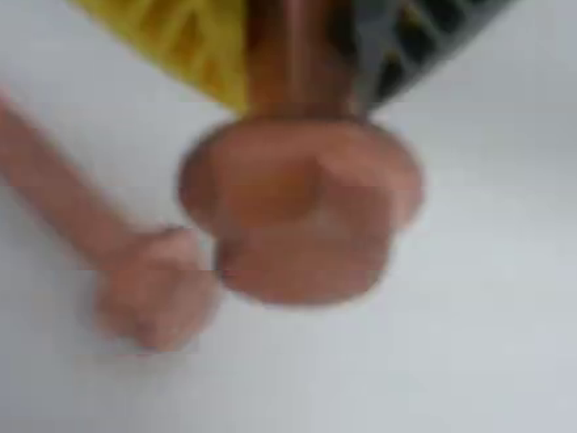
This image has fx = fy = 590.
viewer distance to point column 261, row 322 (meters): 0.201
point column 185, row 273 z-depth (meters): 0.178
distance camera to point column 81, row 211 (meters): 0.178
